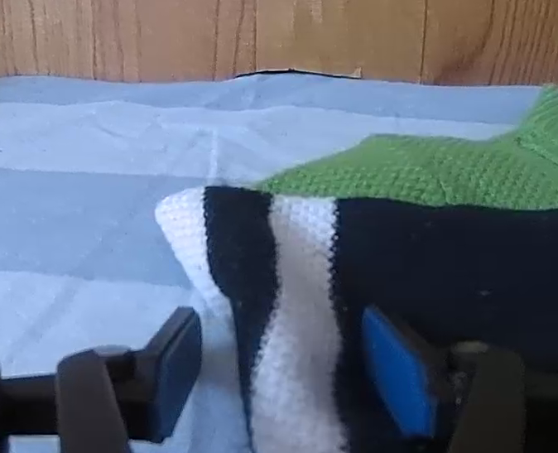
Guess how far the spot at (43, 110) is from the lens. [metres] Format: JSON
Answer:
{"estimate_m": 0.311}
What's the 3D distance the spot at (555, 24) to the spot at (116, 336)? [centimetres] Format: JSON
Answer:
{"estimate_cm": 28.4}
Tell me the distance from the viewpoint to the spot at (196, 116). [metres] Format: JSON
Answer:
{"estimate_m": 0.301}
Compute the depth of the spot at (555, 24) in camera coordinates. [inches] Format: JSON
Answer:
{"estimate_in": 12.4}
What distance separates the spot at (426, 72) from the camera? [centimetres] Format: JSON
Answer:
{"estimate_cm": 33.9}
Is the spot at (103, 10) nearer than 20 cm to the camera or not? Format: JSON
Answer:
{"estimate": false}
